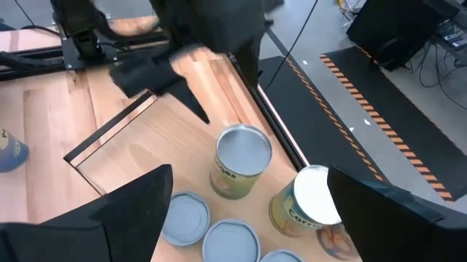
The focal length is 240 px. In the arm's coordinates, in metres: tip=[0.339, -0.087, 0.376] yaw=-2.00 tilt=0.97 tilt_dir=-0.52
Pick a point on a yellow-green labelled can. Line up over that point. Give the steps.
Yellow-green labelled can: pixel (244, 148)
Going straight down, the gripper lands at: (218, 243)
Gap right in the image ≈ 0.024 m
Gap up in the image ≈ 0.098 m
Image right, in the arm's axes = (cos(yaw), sin(yaw)) = (cos(-2.00), sin(-2.00)) = (-0.416, -0.909)
Image up, in the arm's axes = (-sin(yaw), cos(yaw)) = (0.909, -0.416)
Move = gap right × image right + gap up × image up = 0.024 × (-0.416, -0.909) + 0.098 × (0.909, -0.416) = (0.079, -0.063) m
New position = tip + move = (0.339, -0.087) + (0.079, -0.063) = (0.418, -0.150) m
Distance to move = √(0.079² + (-0.063)²) = 0.101 m
Lined up before the move (within 0.02 m)? 0.101 ≥ 0.02, so no
